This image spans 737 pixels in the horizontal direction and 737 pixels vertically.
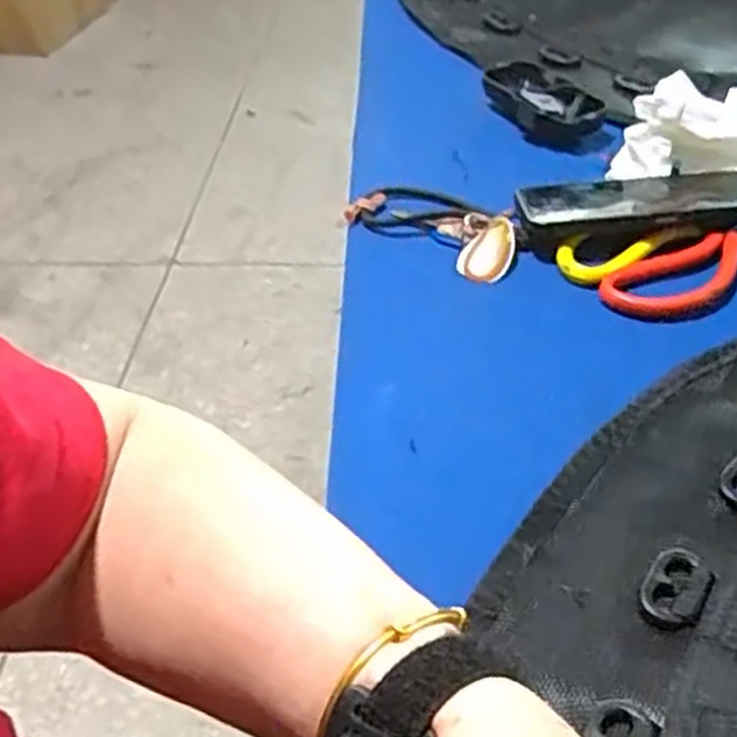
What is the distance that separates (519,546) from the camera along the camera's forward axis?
1.274 feet

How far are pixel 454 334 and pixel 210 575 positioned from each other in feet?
0.93

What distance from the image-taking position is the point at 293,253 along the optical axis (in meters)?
1.86

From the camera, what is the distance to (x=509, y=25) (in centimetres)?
85.1

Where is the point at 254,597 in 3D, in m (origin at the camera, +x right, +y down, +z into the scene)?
(-0.034, 0.072, 0.282)

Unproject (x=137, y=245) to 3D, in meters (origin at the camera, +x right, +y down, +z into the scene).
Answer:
(-0.505, -0.272, 2.186)

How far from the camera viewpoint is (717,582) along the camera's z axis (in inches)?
14.20

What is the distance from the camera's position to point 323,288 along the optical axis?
5.851 ft

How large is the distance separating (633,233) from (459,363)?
141 mm

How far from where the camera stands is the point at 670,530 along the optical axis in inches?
15.25

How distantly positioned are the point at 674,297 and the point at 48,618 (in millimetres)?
372

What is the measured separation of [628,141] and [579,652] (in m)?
0.41

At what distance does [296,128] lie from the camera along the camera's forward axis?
2.45m

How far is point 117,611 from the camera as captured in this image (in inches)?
12.32

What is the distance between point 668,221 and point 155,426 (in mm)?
355

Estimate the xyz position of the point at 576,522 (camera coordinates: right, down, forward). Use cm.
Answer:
(9.7, 7.2, 39.8)

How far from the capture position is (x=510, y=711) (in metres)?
0.24

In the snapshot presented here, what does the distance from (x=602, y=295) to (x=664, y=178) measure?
0.15m
